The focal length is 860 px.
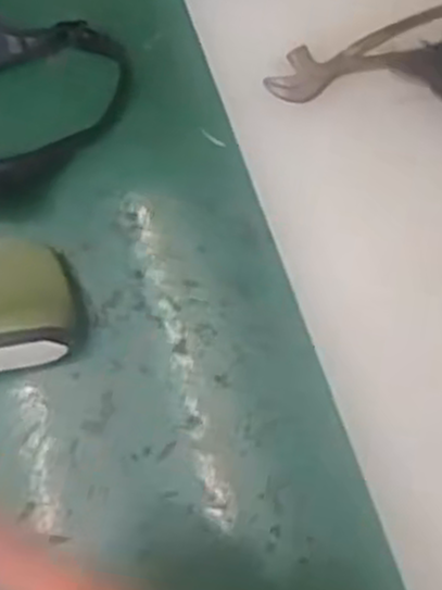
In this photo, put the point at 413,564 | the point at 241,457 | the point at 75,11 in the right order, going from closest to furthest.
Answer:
the point at 413,564 < the point at 241,457 < the point at 75,11

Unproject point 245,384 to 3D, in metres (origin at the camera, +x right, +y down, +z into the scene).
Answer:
(0.020, 0.064, 0.662)

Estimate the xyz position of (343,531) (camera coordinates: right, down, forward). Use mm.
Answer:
(88, 162, 634)

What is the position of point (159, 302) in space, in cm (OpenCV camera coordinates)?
(-4.6, 0.4, 67.9)

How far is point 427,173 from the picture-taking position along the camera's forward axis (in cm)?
61.4

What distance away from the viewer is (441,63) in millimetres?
595

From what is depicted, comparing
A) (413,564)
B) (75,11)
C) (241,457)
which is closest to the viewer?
(413,564)

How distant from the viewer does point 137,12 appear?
2.384 feet

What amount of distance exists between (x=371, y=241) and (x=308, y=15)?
0.19 meters

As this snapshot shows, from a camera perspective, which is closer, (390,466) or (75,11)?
(390,466)

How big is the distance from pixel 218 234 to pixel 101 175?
0.11 m

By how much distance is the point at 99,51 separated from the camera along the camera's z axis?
72.0 cm

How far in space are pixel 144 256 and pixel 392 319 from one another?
200 mm

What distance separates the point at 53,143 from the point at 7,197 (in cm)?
5.5

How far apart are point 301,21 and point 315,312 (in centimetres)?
23.0

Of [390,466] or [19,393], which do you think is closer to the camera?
[390,466]

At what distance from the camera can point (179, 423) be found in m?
0.66

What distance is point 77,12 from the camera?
741 mm

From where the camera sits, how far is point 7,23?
0.75 meters

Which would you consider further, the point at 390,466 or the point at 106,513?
the point at 106,513

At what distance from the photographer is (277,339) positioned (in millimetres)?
666

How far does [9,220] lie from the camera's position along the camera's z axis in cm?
71.0

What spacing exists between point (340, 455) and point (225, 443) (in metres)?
0.08
